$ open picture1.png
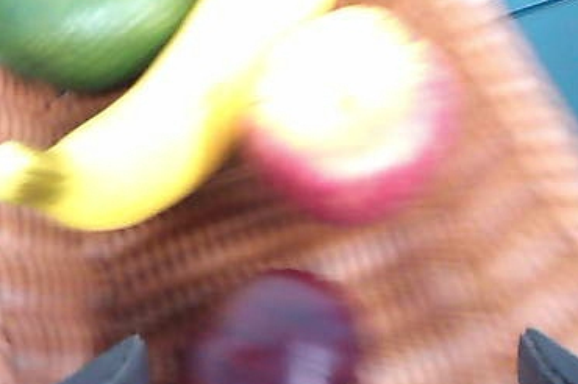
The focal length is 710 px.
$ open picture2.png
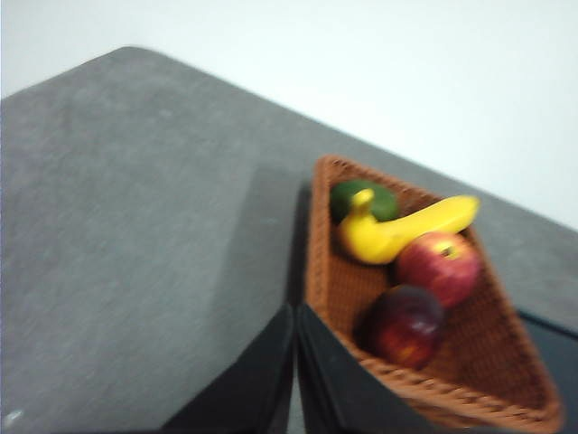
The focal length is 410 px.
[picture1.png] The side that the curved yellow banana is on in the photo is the left.
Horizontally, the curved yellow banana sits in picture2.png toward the right.
